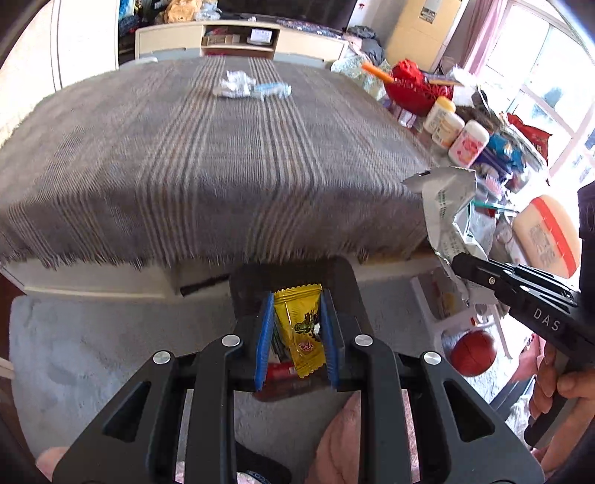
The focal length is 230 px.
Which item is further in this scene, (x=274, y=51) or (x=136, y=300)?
(x=274, y=51)

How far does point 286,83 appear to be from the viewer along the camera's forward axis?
0.377 m

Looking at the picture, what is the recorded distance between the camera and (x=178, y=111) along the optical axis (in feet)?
0.797

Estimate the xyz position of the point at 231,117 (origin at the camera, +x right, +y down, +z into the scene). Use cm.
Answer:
(-8.5, -15.7, 25.4)

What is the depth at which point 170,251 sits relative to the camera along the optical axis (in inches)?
9.86

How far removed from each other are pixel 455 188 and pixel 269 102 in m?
0.288

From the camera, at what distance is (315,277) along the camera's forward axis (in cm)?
34.2

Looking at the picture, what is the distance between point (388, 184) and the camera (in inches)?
9.83

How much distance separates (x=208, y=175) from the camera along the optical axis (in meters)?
0.190

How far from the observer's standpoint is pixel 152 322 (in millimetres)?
415

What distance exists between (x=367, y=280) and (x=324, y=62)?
4.967ft

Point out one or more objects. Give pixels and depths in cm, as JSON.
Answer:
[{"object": "yellow candy wrapper", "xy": [301, 328], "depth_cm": 11.4}, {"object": "blue wrapper", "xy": [273, 88], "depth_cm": 30.2}, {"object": "dark bin", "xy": [346, 276], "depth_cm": 35.8}, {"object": "red ball", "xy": [474, 352], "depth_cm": 44.9}, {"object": "red basket", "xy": [413, 89], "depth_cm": 42.7}, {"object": "plaid tablecloth", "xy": [186, 156], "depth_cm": 19.7}]

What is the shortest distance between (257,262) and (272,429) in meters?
0.367

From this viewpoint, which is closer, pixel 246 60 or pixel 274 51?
pixel 246 60

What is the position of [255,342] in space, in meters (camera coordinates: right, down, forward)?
(-0.016, 0.037, 0.077)

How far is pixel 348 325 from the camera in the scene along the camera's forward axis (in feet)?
0.285

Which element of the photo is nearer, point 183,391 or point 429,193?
point 183,391

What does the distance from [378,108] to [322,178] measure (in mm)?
330
